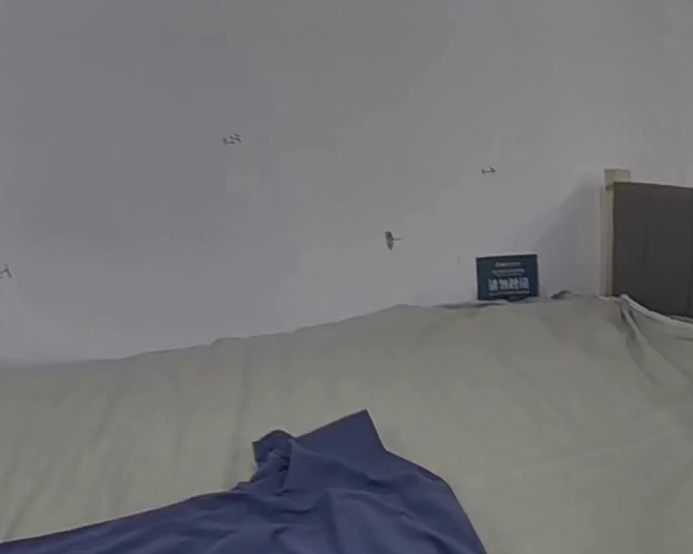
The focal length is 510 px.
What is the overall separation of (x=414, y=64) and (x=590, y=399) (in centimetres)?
88.8

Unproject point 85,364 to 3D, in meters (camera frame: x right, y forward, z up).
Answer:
(-0.604, 1.073, -0.182)

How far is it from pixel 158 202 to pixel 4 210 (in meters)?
0.41

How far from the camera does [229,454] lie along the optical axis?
1.954 feet

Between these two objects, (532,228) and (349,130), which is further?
(532,228)

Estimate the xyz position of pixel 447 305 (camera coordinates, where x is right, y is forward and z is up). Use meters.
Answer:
(0.234, 1.189, -0.059)

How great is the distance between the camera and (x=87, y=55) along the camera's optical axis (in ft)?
3.62

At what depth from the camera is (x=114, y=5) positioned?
1098 mm

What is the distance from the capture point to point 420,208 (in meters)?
1.28

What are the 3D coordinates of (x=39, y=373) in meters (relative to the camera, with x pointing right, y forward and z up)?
(-0.719, 1.039, -0.195)

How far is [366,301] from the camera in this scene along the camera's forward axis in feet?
4.23

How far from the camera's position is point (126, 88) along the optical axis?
1.13 meters

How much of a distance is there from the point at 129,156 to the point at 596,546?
3.900 feet

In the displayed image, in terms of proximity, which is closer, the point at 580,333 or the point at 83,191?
the point at 580,333

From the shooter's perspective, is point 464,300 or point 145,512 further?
point 464,300

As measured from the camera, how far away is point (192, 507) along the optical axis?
47.3 centimetres

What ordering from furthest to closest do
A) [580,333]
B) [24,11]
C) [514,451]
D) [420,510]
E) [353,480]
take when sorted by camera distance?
[24,11], [580,333], [514,451], [353,480], [420,510]

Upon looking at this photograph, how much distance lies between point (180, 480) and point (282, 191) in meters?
0.82

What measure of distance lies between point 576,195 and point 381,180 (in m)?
0.54

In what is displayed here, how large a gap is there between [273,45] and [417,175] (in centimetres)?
45.8

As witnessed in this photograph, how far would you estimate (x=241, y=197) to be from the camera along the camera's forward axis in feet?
3.97

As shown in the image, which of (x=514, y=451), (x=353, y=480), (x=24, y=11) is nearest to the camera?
(x=353, y=480)

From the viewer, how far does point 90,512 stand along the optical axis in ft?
1.54
